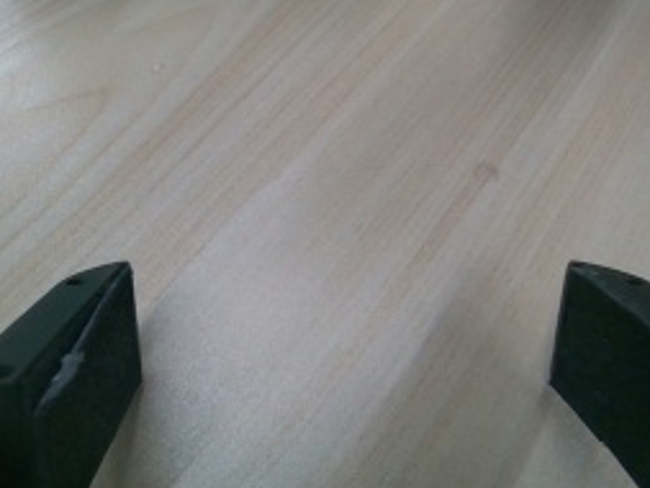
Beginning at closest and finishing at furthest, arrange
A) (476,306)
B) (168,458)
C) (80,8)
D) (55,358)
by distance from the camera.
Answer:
(55,358) < (168,458) < (476,306) < (80,8)

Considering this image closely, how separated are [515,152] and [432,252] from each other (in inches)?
1.49

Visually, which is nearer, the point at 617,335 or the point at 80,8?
the point at 617,335

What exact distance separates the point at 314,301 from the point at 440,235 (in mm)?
33

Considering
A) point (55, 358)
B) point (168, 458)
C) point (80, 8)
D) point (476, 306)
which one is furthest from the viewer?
point (80, 8)

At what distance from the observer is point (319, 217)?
125 millimetres

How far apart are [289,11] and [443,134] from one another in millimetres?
58

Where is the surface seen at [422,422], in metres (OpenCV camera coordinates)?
(0.018, 0.034, 0.105)

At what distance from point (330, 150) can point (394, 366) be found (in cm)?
5.4

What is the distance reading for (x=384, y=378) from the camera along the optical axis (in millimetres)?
108

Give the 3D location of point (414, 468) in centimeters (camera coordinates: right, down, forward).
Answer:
(1.6, 4.1, 10.1)

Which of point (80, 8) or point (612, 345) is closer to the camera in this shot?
point (612, 345)

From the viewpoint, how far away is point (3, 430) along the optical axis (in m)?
0.058

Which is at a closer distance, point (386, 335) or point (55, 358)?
point (55, 358)

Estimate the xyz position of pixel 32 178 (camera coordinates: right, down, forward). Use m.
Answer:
(-0.066, -0.015, 0.122)

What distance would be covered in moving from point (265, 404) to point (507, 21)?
0.130m

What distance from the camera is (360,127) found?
0.458 feet

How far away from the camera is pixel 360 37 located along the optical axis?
0.157 meters

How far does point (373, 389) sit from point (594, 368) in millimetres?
39

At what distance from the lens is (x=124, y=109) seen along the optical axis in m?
0.135

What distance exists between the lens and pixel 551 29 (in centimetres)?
16.7

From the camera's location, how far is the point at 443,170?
136 millimetres

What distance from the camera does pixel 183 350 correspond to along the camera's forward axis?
0.106 metres
